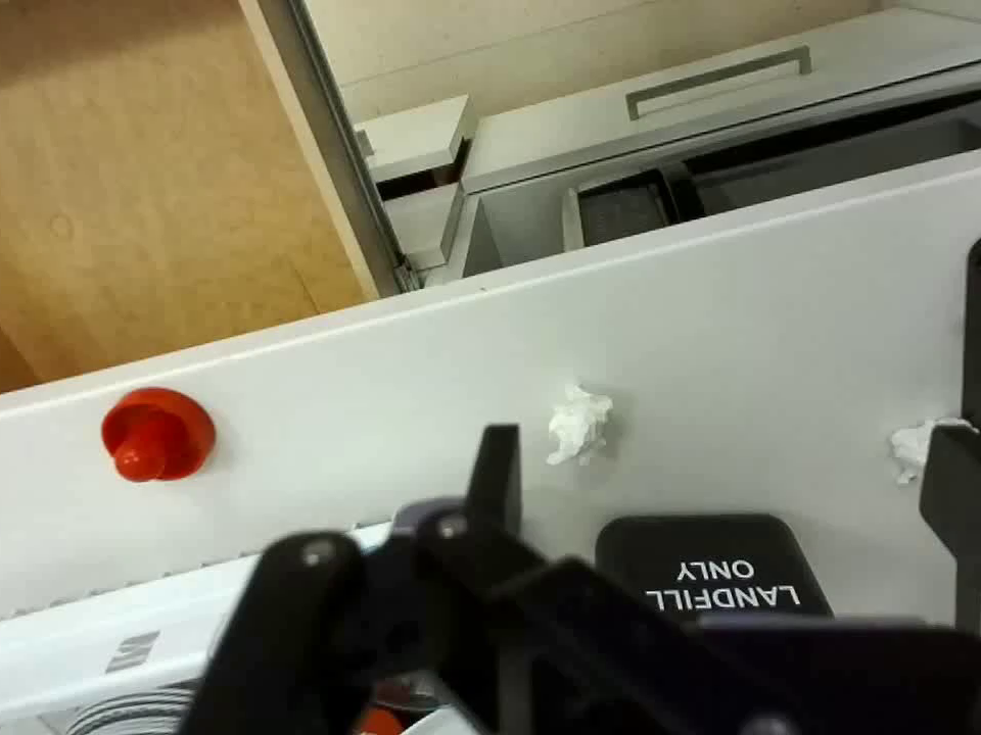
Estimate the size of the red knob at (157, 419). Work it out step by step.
Real size ~ 6.7 cm
Edge pixels: (155, 388), (161, 479)
Size in pixels = sqrt((161 - 155)**2 + (479 - 388)**2) = 91 px
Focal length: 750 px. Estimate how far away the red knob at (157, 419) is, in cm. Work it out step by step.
Depth = focal length * real size / size in pixels = 750 * 6.7 / 91 = 55.2 cm
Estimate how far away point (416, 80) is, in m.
1.28
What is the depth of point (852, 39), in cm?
106.3
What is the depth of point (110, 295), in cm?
69.7
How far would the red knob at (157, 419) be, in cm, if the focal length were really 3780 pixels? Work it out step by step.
Depth = focal length * real size / size in pixels = 3780 * 6.7 / 91 = 278.3 cm
